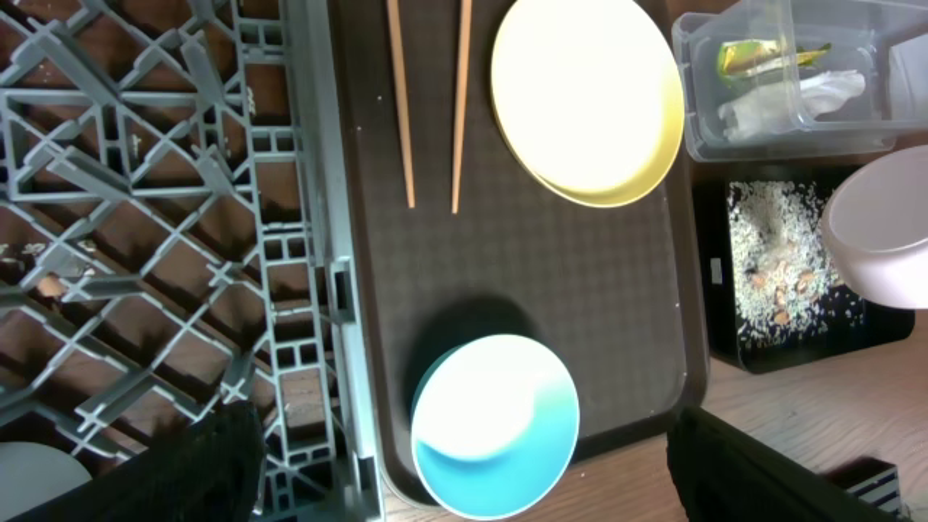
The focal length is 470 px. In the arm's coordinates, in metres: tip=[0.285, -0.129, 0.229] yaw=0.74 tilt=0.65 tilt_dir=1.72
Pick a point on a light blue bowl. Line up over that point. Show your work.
Light blue bowl: pixel (493, 427)
Where the gripper would land: (349, 350)
Gap right in the picture ≈ 0.122 m
Gap up in the picture ≈ -0.071 m
Picture right, in the arm's axes = (cos(yaw), sin(yaw)) = (cos(0.74), sin(0.74)) = (0.738, 0.674)
Picture up, in the arm's axes = (-sin(yaw), cos(yaw)) = (-0.674, 0.738)
Move = gap right * picture right + gap up * picture up = 0.122 * (0.738, 0.674) + (-0.071) * (-0.674, 0.738) = (0.138, 0.030) m
Target = tip + move = (0.285, -0.129) + (0.138, 0.030) = (0.423, -0.099) m
Distance to move = sqrt(0.138^2 + 0.030^2) = 0.141 m
Lined up before moving (within 0.02 m)? 0.141 >= 0.02, so no
